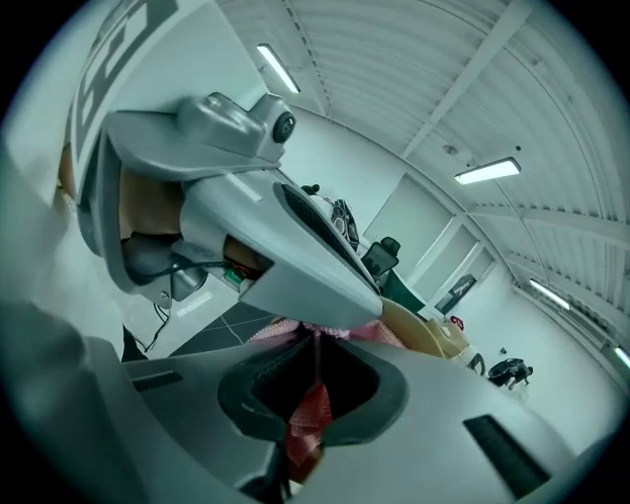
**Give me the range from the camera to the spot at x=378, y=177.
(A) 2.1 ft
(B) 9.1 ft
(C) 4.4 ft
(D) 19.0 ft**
B

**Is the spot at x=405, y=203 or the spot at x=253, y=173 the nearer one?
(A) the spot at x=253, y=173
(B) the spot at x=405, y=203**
A

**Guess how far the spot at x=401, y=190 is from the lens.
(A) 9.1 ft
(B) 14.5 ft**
A

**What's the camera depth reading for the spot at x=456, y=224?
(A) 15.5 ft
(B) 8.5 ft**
B

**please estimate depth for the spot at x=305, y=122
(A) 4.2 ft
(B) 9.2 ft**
B

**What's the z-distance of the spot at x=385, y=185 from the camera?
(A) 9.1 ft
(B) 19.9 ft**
A

